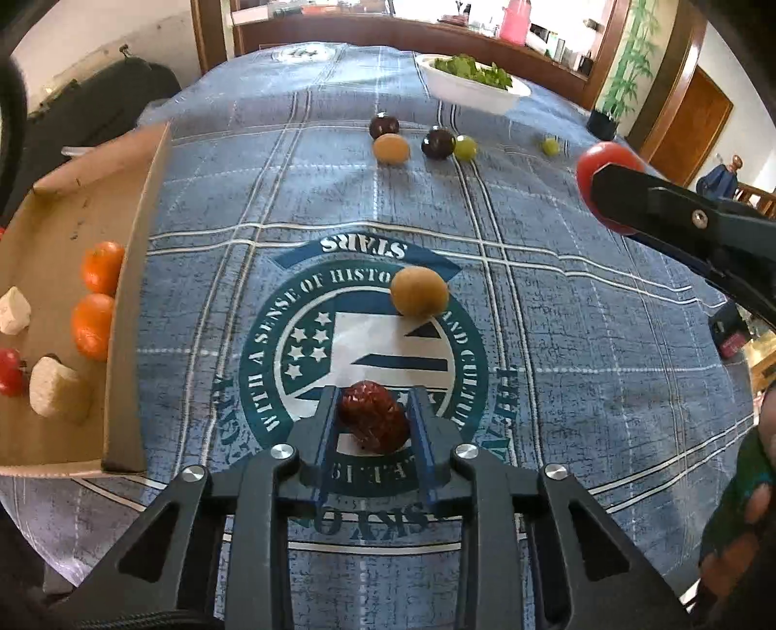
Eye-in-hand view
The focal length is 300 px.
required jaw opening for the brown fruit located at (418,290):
0.03 meters
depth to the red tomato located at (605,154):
0.07 meters
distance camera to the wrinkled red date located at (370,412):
0.11 meters
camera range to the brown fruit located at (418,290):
0.14 meters
